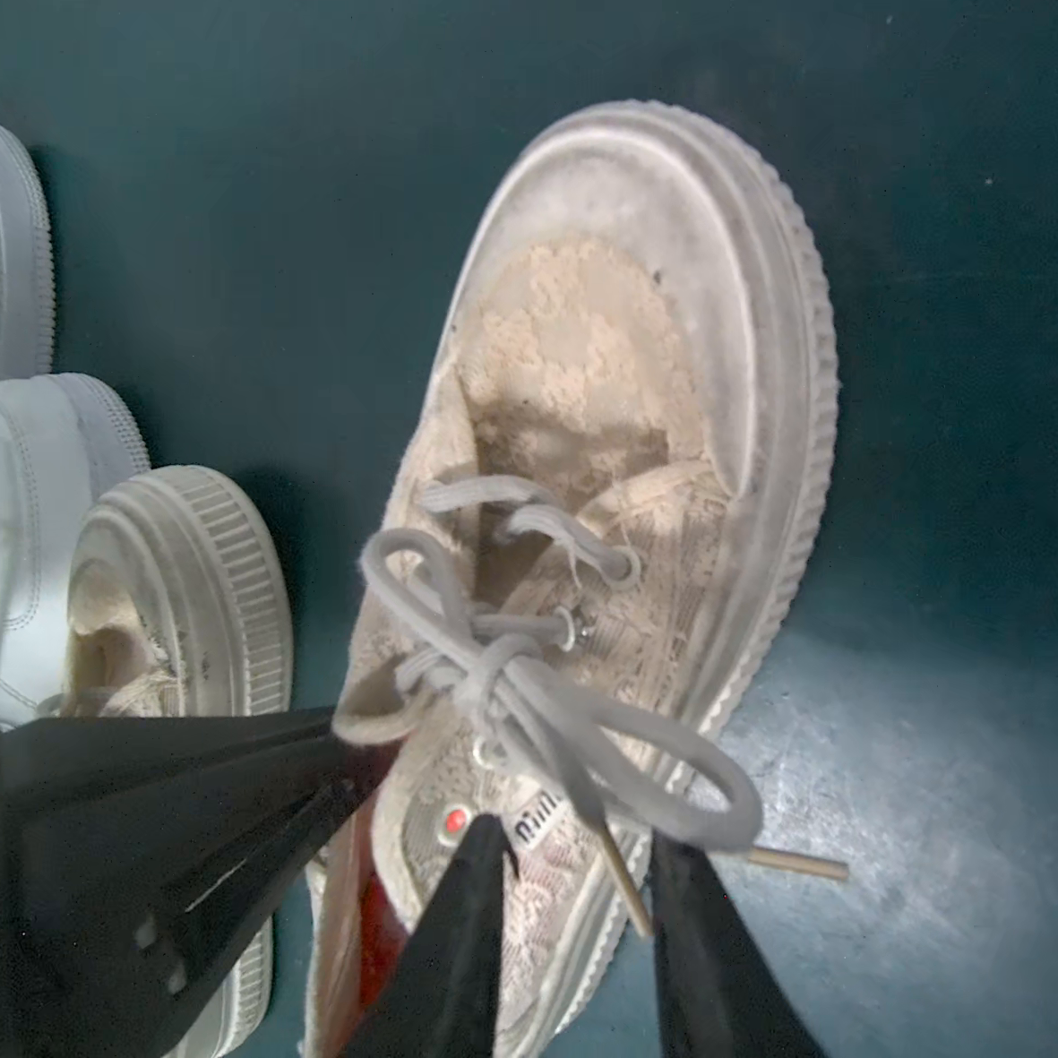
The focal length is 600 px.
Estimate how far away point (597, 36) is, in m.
0.173
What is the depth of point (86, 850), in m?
0.111
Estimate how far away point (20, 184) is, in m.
0.320
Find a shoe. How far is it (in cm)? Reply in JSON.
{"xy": [586, 555], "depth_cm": 13.2}
